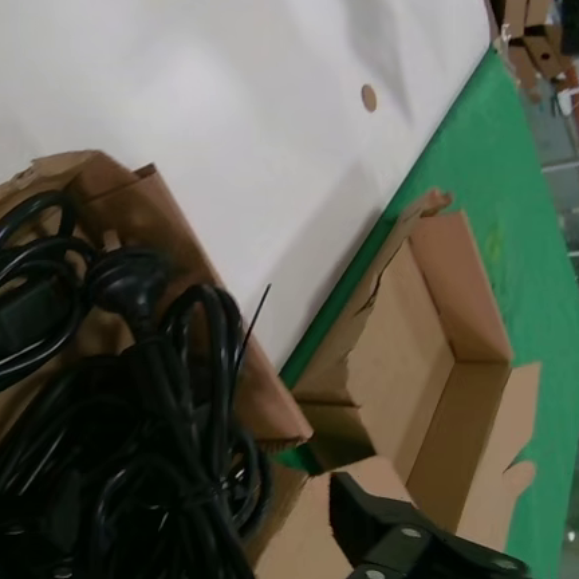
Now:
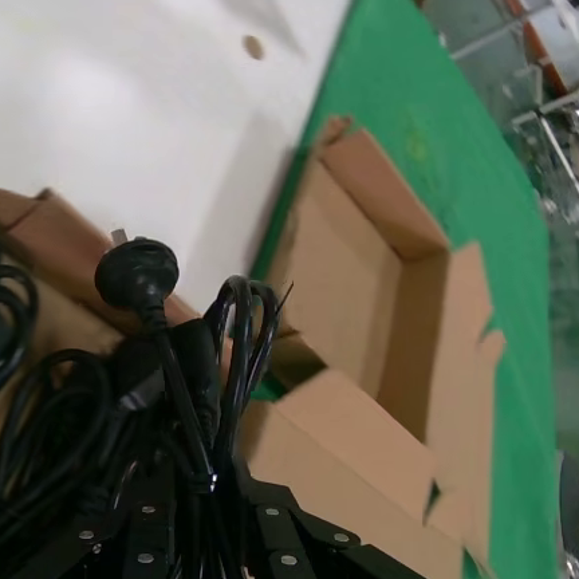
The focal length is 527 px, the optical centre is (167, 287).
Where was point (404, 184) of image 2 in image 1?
[486, 280]
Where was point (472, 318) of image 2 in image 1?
[510, 441]
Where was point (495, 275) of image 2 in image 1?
[536, 402]
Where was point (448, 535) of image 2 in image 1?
out of view
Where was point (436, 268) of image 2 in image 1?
[492, 378]
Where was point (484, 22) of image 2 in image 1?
[555, 151]
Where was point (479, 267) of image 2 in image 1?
[533, 389]
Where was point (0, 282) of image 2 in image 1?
[66, 253]
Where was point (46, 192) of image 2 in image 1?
[149, 169]
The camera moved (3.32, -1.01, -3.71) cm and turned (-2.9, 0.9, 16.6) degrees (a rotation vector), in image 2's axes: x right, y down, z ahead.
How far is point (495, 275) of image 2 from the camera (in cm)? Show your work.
Same point in image 1: (536, 402)
Lens distortion: small
Without the rotation = (536, 402) rotated by (2.9, -0.9, -16.6) degrees = (536, 267)
Disparity in x = 536 − 495 = 41 px
Pixels from centre = 536 − 167 = 369 px
Depth = (focal length × move right − pixels from centre × move ahead) / disparity = (527 × 3.32 − 369 × (-3.71)) / 41 = (1749.64 − (-1368.99)) / 41 = 3118.63 / 41 = 76.1 cm
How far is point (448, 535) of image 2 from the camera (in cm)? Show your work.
Same point in image 1: out of view, so can't triangulate
Depth ≈ 41.9 cm
